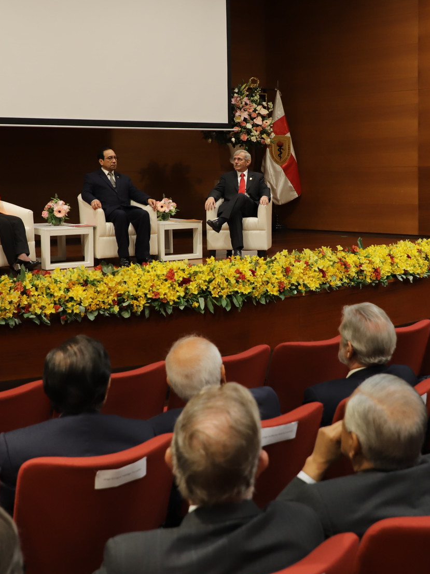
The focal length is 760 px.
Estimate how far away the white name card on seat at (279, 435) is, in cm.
202.7
